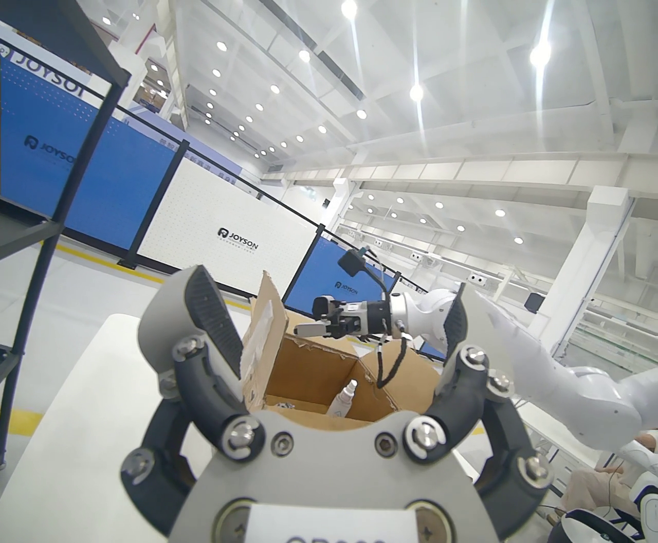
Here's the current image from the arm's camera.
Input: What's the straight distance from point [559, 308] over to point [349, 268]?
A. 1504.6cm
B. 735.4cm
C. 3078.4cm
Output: B.
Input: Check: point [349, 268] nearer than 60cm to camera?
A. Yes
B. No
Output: A.
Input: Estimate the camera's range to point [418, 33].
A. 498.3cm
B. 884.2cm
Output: A.
